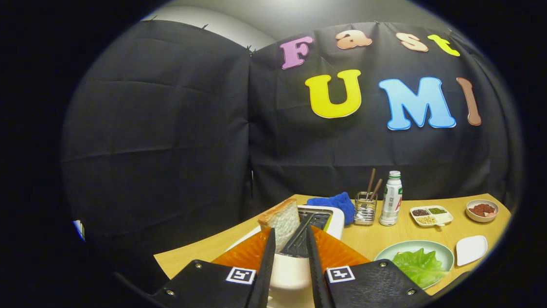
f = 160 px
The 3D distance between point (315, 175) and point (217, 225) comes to 71 cm.
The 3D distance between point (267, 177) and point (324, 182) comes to 41 cm.
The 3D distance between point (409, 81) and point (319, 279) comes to 92 cm.
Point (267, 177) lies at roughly 107 cm from the camera.
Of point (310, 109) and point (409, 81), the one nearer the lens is point (409, 81).
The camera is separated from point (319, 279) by 5 cm.
